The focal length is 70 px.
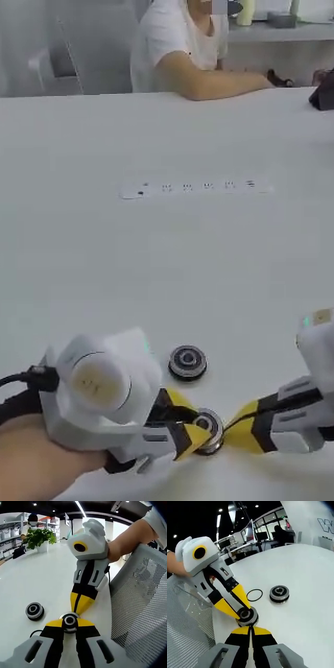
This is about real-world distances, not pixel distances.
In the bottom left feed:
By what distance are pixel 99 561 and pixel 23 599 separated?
0.225 metres

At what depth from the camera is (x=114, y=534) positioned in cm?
396.2

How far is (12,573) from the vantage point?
277 mm

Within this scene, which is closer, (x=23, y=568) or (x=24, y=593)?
(x=24, y=593)

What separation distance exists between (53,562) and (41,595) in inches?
10.67

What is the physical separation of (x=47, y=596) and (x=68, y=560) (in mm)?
294

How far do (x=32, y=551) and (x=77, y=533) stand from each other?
1.120 meters

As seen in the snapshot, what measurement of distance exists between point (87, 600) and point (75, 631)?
0.214 feet

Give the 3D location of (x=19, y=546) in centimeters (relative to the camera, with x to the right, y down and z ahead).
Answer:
(-228.7, -146.1, 165.3)

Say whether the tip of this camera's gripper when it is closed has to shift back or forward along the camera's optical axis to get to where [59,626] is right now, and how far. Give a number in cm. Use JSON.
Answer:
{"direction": "back", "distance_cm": 3.3}

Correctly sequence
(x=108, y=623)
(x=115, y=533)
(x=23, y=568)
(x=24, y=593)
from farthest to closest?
(x=115, y=533), (x=23, y=568), (x=24, y=593), (x=108, y=623)

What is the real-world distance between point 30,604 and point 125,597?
0.246 metres

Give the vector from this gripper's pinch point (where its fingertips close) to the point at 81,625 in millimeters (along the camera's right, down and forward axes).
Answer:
(12, -6, -26)

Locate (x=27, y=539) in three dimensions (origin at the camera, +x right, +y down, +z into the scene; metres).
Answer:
(-0.533, -0.461, 0.466)

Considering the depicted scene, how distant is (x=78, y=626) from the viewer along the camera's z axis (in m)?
0.086

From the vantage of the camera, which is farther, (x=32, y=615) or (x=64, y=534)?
(x=64, y=534)

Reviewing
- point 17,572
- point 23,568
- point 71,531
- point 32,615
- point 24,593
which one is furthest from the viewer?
point 71,531

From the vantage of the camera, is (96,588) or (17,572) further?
(17,572)

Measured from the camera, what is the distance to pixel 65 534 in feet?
13.998

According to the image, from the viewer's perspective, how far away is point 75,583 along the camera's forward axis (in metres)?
0.168

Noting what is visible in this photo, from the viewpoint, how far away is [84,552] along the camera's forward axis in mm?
140

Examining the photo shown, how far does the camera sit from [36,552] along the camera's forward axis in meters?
0.696

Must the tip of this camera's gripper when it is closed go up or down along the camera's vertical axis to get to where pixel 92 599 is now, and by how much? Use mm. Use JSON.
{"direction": "up", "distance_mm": 30}

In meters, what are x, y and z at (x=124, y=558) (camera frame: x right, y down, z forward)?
(2.427, -1.516, 3.666)

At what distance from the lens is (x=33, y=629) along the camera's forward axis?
0.104 m

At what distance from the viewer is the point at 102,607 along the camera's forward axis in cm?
17.4

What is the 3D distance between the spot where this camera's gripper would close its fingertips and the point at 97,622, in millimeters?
56
